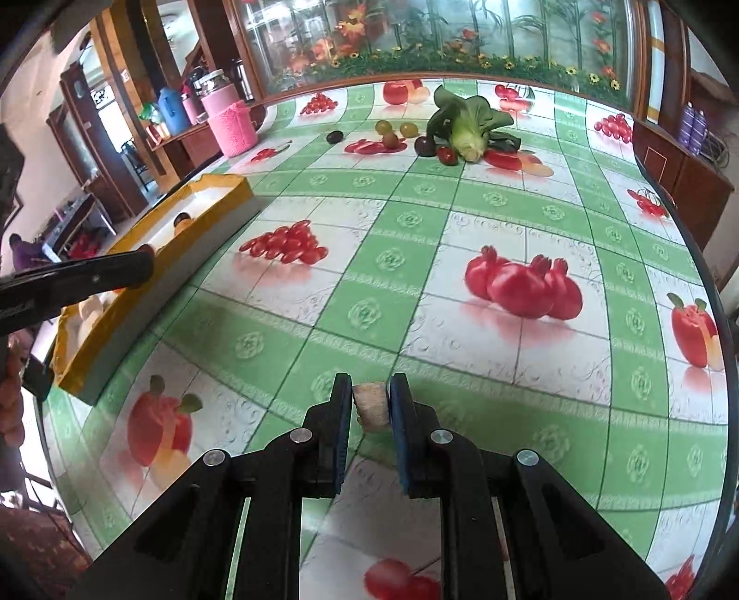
Give me the range from the camera to point <413, 425>. Report lengths in cm.
approx. 8.5 centimetres

Now determine: point <475, 191> or point <525, 132>, which is farther from the camera?
point <525, 132>

Judging by depth only, is point <497, 107> nearer to the viewer than point <379, 292>? Yes or no?
no

Quick one: depth of point <168, 344>, in cm?
approx. 19.3 centimetres

